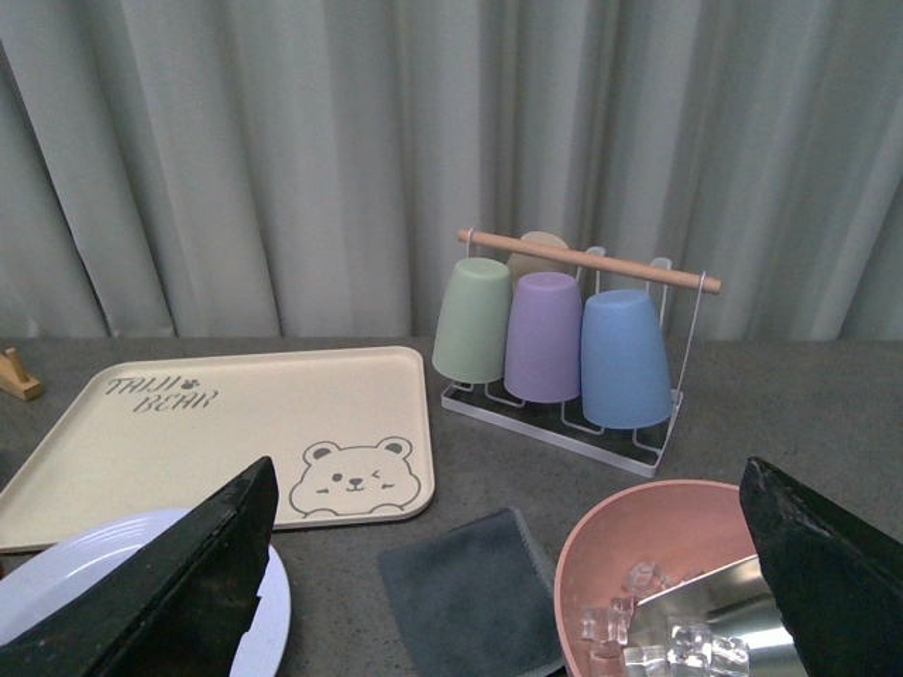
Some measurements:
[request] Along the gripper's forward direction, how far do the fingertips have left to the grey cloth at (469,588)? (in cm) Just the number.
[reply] 18.6
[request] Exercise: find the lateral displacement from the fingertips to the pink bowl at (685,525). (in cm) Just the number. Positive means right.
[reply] 14.9
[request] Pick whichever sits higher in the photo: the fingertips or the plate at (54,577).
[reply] the fingertips
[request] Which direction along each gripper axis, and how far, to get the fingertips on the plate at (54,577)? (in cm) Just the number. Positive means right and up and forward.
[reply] [-29.7, -27.8, 18.8]
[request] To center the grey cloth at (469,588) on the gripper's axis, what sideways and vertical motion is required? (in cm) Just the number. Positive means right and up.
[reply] [0.3, -28.5]
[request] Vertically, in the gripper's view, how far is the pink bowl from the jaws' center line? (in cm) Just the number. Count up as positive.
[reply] -22.5
